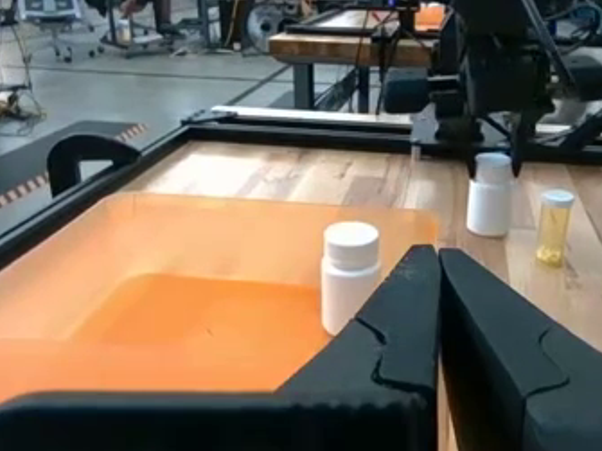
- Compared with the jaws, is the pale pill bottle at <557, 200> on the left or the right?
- right
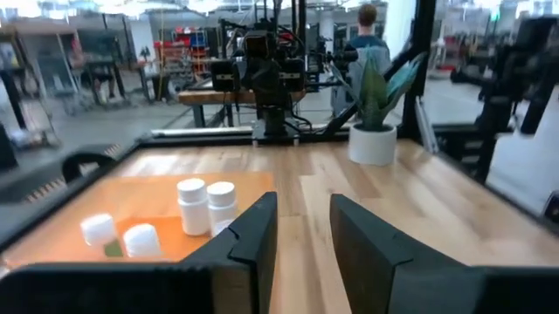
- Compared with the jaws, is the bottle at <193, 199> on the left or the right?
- left
